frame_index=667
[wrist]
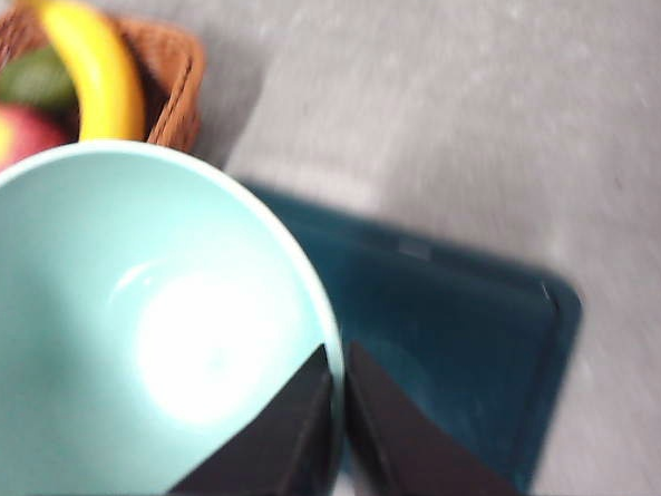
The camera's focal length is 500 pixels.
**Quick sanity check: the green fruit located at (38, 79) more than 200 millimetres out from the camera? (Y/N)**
Y.

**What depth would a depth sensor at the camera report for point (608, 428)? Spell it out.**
Two hundred ninety millimetres.

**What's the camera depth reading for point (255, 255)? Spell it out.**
One hundred fifty-six millimetres.

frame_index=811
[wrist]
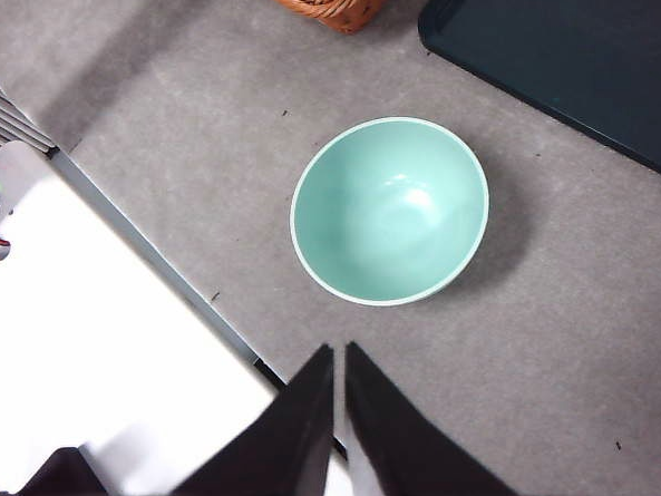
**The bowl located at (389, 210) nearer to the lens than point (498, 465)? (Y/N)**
N.

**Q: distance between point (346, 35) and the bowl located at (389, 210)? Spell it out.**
One hundred sixty-four millimetres.

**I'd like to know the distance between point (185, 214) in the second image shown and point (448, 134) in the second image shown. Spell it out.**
Two hundred twenty-three millimetres.

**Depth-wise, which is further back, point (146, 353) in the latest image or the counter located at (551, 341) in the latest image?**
Point (146, 353) in the latest image.

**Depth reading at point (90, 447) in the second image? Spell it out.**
Three hundred seventy-three millimetres.

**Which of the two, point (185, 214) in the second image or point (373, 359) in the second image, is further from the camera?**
Point (185, 214) in the second image.

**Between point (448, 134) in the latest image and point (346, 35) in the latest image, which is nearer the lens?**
Point (448, 134) in the latest image.

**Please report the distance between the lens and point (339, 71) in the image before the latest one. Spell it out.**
Three hundred ninety-three millimetres.

